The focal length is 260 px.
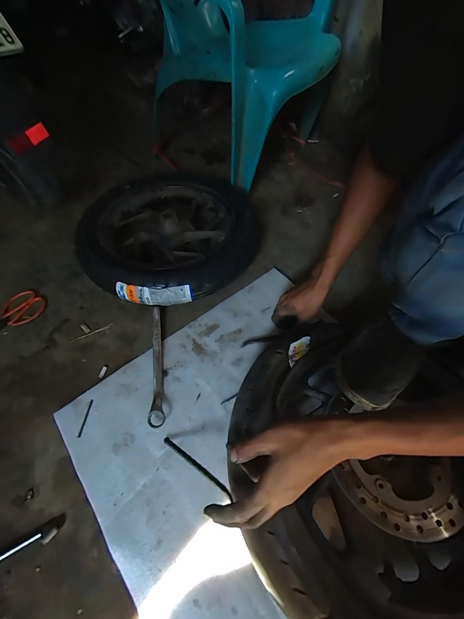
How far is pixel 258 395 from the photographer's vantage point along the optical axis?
1.345 feet

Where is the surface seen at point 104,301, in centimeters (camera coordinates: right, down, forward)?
(-35.1, -2.1, 70.9)

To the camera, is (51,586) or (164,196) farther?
(164,196)

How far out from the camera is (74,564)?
418 mm

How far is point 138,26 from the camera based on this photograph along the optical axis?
1.26 meters

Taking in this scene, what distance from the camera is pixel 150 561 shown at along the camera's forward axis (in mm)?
415

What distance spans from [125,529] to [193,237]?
65.6 centimetres

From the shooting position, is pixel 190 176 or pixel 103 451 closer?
pixel 103 451

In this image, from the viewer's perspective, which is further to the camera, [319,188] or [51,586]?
[319,188]

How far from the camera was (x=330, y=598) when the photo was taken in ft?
0.94

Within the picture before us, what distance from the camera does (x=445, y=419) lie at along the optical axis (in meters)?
0.25

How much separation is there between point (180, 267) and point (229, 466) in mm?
431

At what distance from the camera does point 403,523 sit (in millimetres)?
346

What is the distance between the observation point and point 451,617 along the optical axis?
1.015 ft

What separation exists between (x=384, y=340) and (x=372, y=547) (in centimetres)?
35.0

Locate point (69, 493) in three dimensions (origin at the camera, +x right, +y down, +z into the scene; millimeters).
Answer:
(-298, 337, 472)

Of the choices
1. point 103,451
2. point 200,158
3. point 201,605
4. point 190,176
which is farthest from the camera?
point 200,158

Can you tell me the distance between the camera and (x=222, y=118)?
45.95 inches

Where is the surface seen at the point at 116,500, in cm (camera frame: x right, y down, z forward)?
(-20.6, 34.0, 45.7)

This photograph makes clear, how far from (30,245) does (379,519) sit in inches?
42.31

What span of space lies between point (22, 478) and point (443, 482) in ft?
2.34

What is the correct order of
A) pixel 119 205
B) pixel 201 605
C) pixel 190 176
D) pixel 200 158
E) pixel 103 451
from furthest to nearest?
pixel 200 158 > pixel 190 176 > pixel 119 205 > pixel 103 451 > pixel 201 605

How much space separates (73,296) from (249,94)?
0.68 m
